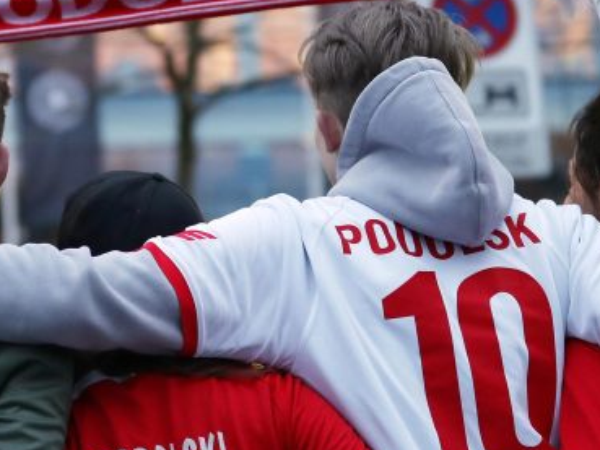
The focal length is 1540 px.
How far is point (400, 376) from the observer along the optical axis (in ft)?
7.62

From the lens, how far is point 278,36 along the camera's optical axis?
2491cm

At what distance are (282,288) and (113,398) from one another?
0.31 meters

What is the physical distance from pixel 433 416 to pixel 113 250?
0.58 metres

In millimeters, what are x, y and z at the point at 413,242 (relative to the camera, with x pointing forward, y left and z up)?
(2427, -179, -28)

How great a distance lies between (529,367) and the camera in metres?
2.36

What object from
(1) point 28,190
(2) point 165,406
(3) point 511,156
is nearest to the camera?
(2) point 165,406

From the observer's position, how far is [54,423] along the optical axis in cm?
223

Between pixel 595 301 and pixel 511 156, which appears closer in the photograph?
pixel 595 301

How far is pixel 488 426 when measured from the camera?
2320 mm

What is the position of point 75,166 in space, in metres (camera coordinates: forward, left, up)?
(24.48, 3.57, 0.93)

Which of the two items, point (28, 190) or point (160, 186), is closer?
point (160, 186)

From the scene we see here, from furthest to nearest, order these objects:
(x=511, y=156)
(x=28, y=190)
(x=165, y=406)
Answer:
(x=28, y=190), (x=511, y=156), (x=165, y=406)

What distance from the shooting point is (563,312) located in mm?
2440

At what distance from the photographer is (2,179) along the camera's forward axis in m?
2.52

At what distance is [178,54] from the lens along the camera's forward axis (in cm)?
2494

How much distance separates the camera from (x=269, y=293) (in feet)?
7.77

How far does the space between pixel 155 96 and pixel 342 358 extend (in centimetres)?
2299

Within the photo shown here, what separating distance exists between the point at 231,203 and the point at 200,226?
22711mm

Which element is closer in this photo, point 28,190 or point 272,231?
point 272,231

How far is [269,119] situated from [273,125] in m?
0.13

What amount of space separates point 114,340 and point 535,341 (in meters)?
0.65

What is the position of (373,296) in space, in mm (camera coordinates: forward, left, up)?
(2363, -112, -110)
